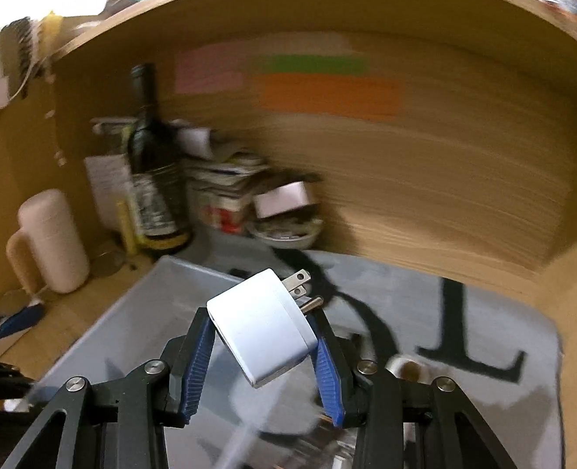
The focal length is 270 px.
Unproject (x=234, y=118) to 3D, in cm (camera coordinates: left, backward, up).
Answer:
(8.6, -42.1, 19.6)

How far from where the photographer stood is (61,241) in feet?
0.92

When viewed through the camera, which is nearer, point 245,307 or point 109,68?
point 245,307

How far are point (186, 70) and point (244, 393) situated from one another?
0.50m

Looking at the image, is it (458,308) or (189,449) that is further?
(458,308)

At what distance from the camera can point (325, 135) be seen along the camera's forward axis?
384 mm

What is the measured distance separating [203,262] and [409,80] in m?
0.39

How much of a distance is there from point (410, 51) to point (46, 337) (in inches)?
24.54

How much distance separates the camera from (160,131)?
0.28 meters

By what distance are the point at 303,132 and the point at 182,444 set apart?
0.42 meters

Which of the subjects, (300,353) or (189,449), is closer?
(300,353)

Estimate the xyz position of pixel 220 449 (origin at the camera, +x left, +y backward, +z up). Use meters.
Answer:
(0.051, -0.165, -0.175)

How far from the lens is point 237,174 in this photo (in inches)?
13.87

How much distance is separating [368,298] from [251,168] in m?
0.23

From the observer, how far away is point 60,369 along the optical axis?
0.449 ft

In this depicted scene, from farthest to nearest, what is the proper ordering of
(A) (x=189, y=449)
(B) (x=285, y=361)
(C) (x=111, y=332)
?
(C) (x=111, y=332) > (A) (x=189, y=449) > (B) (x=285, y=361)

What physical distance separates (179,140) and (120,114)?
0.21 meters

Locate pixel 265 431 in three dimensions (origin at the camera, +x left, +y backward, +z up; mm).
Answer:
(15, -184, -165)

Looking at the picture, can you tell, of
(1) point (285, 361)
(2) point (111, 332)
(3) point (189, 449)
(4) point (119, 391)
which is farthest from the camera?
(2) point (111, 332)

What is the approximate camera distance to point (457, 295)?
12.73 inches

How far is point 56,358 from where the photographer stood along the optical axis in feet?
0.69

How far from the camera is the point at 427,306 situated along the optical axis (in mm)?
313

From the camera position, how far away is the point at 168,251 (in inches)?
13.46
